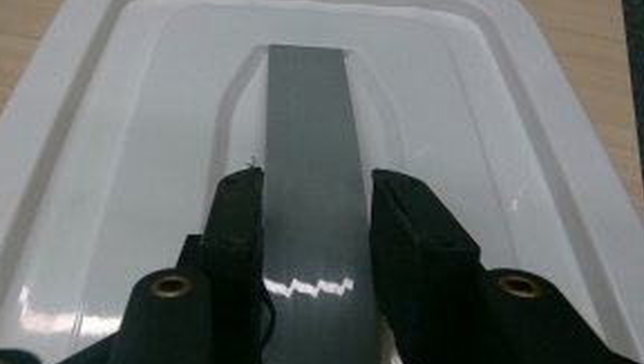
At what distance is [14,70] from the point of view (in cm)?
21.5

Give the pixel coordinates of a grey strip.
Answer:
[311, 103]

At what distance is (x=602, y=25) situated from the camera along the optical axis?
25.1 cm

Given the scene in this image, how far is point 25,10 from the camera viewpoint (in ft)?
0.76

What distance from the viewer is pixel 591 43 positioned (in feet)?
0.80

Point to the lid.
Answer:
[117, 164]

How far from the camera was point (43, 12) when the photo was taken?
0.758 ft

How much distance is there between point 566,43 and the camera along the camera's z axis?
244mm

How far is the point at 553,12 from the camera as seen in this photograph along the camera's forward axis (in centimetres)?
25.2

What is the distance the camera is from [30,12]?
231 mm

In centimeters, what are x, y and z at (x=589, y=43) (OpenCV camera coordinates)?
(12.8, -6.7, 24.5)
